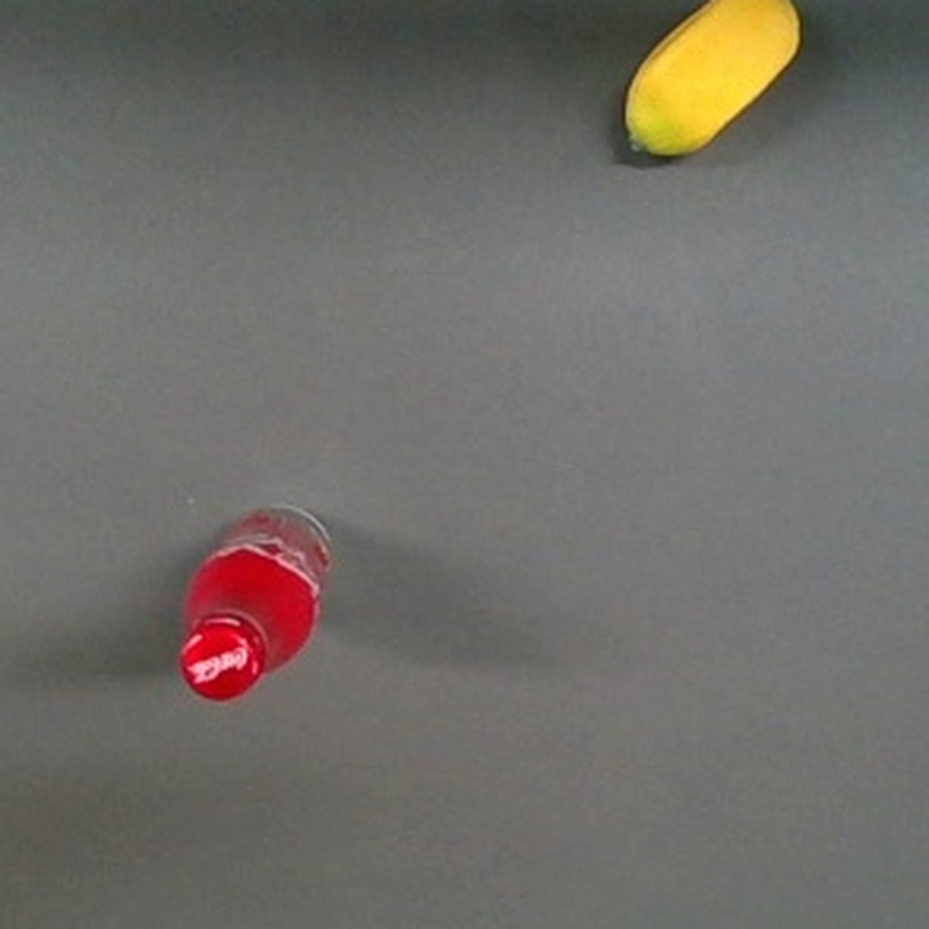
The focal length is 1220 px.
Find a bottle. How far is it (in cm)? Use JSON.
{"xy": [254, 592], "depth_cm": 45.6}
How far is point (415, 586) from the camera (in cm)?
59.7
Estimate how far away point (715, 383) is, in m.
0.584
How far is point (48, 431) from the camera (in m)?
0.575
